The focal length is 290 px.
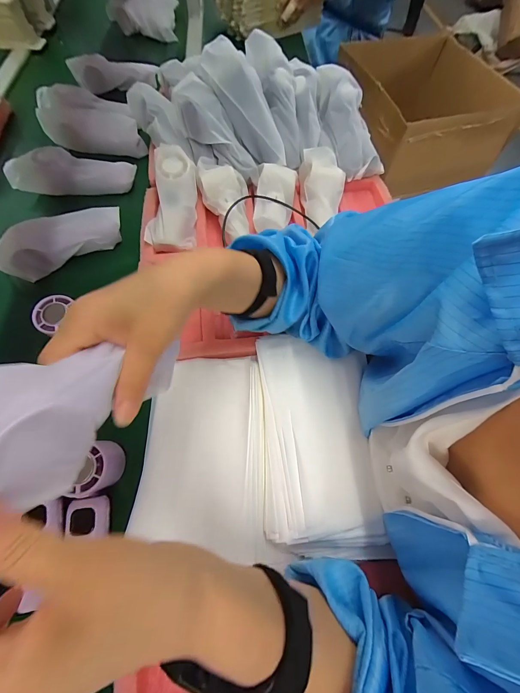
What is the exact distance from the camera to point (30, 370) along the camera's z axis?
6.43 inches

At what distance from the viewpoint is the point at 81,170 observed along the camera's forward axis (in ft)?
1.628

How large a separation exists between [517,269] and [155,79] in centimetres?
85.7

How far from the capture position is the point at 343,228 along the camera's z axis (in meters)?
0.284

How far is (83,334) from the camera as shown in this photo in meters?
0.188

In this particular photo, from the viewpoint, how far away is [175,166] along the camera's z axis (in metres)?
0.451

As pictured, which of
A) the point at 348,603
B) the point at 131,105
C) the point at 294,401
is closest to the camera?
the point at 348,603

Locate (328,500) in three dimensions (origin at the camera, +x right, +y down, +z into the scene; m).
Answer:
(0.073, 0.162, 0.308)

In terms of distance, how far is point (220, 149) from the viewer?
47.6 centimetres

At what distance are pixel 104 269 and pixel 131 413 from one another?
0.407 metres

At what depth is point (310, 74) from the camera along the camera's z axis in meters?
0.490

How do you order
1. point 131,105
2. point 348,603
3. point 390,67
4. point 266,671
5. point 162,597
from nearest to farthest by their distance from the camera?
point 162,597
point 266,671
point 348,603
point 131,105
point 390,67

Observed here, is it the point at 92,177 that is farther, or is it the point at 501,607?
the point at 92,177

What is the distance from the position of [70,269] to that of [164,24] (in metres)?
0.790

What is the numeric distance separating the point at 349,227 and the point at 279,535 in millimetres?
315

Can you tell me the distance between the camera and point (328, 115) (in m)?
0.523

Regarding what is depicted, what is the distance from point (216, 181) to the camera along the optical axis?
0.467 m

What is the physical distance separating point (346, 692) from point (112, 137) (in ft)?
2.566

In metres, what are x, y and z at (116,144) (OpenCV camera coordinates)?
(-0.274, -0.387, 0.558)

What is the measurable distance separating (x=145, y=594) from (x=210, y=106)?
599 millimetres

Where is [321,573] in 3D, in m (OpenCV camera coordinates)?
(0.050, 0.185, 0.238)

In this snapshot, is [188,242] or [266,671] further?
[188,242]

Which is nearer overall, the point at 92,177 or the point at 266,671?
the point at 266,671
